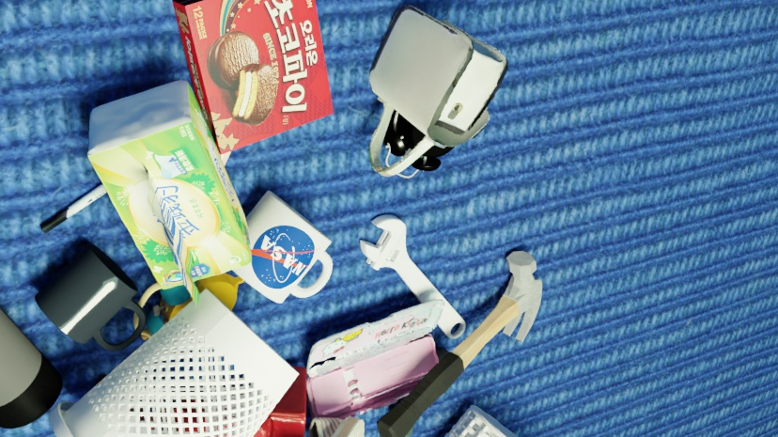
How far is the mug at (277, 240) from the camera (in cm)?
96.6
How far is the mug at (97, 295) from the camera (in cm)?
89.0
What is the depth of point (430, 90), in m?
0.893
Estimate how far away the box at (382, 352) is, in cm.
114.6
